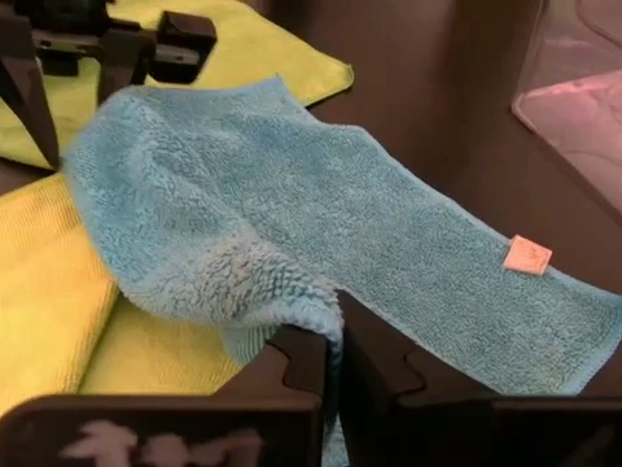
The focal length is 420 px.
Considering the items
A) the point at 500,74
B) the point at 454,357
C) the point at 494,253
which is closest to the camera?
the point at 454,357

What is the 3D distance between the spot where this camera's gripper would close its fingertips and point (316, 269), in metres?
0.121

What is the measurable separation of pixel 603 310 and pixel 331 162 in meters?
0.168

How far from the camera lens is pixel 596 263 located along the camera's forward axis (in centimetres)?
24.1

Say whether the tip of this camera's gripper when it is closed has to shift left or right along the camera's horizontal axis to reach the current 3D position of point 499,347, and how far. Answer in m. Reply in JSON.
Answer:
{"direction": "right", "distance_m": 0.087}

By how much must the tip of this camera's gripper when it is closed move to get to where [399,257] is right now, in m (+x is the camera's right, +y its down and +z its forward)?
(0.046, -0.005, 0.129)

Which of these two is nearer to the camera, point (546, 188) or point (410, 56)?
point (546, 188)

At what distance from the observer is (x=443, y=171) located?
287mm

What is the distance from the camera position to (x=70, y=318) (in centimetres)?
19.3

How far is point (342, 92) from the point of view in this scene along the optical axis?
345mm

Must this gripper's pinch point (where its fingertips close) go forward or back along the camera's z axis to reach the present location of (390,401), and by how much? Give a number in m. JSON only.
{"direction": "back", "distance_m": 0.049}

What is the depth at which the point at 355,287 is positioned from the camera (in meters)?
0.226

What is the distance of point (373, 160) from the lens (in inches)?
11.11

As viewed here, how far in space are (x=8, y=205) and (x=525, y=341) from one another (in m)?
0.301

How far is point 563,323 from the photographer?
21.4 centimetres

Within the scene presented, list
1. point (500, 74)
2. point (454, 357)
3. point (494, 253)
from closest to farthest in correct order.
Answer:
1. point (454, 357)
2. point (494, 253)
3. point (500, 74)

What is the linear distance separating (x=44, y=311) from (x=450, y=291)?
205mm

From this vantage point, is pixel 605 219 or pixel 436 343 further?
pixel 605 219

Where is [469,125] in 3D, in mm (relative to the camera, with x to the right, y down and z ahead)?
(117, -80, 319)

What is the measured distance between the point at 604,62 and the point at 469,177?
202mm

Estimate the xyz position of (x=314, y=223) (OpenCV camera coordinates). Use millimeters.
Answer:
(1, -6, 252)

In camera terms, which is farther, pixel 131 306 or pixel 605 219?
pixel 605 219

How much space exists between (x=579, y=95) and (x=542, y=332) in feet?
0.744

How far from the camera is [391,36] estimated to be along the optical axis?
403 millimetres

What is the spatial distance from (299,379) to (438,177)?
246 millimetres

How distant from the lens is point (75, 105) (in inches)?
12.52

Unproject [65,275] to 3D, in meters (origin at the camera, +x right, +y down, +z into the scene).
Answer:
(-0.128, 0.022, 0.209)
